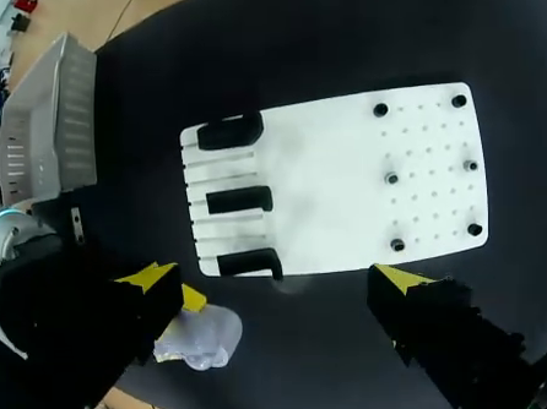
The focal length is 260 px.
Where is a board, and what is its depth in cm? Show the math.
Position in the image: (325, 179)
Endpoints: (322, 99), (350, 270)
Size in pixels = sqrt((350 - 322)^2 + (270 - 99)^2) = 173 px
Physical size ≈ 15.7 cm
Distance = focal length * physical size / size in pixels = 260 * 15.7 / 173 = 23.6 cm
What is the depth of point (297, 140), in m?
0.230
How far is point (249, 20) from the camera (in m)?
0.244
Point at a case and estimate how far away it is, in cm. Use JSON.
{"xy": [200, 337], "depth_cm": 9.3}
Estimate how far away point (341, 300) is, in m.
0.232
